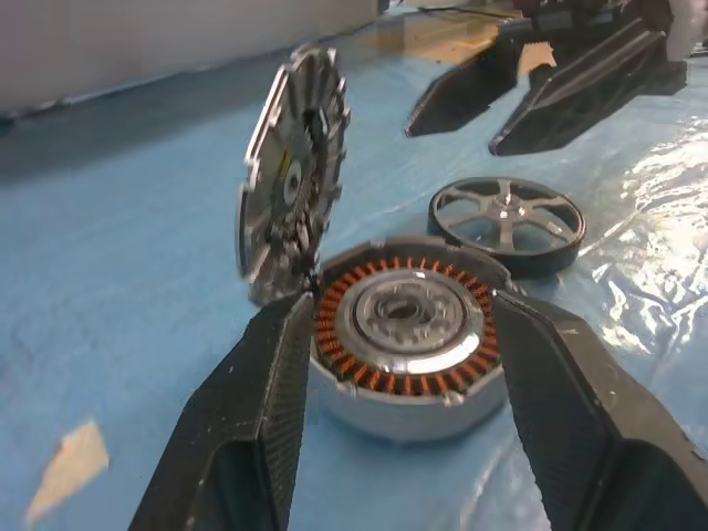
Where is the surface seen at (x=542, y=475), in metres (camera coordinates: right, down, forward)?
(0.033, 0.036, 0.077)

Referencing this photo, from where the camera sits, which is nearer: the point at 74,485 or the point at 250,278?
the point at 250,278

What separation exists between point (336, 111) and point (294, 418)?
0.123 meters

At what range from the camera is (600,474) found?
63 mm

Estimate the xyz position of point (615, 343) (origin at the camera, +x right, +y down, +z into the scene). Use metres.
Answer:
(0.123, 0.035, 0.209)

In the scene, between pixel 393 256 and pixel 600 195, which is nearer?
pixel 393 256

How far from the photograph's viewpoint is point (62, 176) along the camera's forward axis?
14.66 inches

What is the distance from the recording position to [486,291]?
7.36 inches

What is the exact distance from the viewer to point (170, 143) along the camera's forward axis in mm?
421

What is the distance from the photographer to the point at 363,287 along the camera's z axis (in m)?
0.190

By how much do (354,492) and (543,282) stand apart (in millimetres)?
153

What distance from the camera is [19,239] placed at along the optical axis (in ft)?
0.969

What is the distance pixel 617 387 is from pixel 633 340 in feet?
0.564

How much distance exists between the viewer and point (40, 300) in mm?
243

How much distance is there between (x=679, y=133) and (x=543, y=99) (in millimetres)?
330

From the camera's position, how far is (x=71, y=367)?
20.2 centimetres

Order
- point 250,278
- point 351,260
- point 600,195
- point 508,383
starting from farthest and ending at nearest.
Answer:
point 600,195, point 351,260, point 250,278, point 508,383

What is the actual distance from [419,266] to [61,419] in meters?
0.167

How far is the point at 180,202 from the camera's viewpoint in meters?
0.324

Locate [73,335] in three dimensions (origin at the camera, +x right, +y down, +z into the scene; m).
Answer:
(-0.144, 0.033, 0.219)

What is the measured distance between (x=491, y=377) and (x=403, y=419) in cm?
3.2

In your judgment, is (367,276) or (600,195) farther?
(600,195)

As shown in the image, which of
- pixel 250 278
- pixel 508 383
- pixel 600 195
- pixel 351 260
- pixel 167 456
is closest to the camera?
pixel 167 456
